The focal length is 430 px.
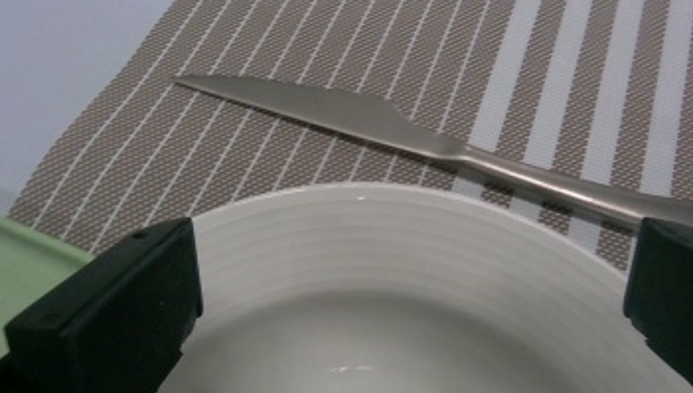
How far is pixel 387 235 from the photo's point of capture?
0.122 m

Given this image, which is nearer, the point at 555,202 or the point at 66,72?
the point at 555,202

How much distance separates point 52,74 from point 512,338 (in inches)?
8.26

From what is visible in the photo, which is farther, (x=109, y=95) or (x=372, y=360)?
(x=109, y=95)

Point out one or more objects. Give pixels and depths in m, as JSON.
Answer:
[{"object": "white plate", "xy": [395, 295], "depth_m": 0.121}, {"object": "striped mat", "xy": [585, 58], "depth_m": 0.184}, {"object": "knife", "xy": [466, 151], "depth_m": 0.167}]

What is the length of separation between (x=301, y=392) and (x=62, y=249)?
0.098m

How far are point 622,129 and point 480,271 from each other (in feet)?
0.338

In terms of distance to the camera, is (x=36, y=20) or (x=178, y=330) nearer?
(x=178, y=330)

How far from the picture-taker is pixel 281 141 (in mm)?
174

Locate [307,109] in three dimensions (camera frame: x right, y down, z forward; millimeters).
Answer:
(-16, -35, 177)

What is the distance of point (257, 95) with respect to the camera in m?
0.181

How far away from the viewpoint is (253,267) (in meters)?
0.121

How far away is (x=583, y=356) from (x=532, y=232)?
35 mm

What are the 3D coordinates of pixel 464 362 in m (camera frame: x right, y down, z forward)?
(0.035, 0.048, 0.122)

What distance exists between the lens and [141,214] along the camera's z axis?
16.3 cm

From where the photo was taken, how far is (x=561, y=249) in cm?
11.6

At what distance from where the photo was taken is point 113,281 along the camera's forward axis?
0.221 feet

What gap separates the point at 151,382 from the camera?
7.4 centimetres
